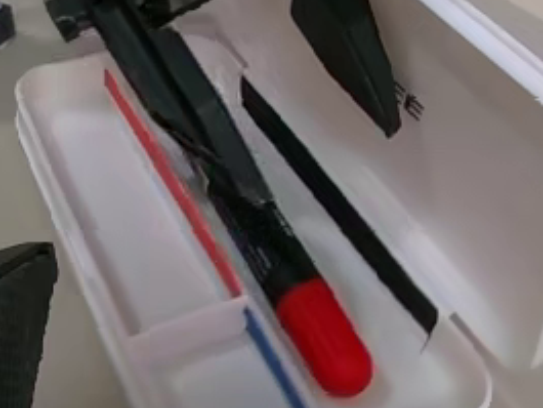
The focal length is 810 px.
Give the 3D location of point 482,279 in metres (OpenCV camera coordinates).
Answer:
(0.061, 0.022, 0.234)

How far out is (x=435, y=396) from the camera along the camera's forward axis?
0.226m

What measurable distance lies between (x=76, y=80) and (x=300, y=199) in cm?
10.5

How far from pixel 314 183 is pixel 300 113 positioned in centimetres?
3.2

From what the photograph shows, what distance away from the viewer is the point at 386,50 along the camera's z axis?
0.767 ft

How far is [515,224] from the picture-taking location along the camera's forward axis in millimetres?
214

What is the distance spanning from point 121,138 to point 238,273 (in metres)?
0.081

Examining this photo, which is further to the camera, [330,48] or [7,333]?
[330,48]

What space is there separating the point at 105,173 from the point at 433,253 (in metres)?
0.117

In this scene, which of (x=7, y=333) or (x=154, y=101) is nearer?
(x=7, y=333)

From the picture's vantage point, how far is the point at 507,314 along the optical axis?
0.229 metres

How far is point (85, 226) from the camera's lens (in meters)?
0.267

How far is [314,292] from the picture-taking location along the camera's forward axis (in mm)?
233

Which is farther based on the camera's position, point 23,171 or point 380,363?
point 23,171

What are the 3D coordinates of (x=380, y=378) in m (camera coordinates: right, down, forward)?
(0.031, 0.049, 0.230)

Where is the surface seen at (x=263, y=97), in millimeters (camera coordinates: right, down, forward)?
(-3, -40, 303)

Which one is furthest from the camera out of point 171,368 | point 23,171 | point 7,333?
point 23,171

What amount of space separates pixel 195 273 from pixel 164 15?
8.0 cm

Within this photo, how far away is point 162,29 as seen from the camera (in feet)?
0.794

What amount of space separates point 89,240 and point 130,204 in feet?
0.066

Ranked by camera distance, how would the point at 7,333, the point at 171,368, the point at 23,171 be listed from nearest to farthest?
the point at 7,333 → the point at 171,368 → the point at 23,171

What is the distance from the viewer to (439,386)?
0.750ft

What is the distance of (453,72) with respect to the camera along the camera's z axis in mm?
214
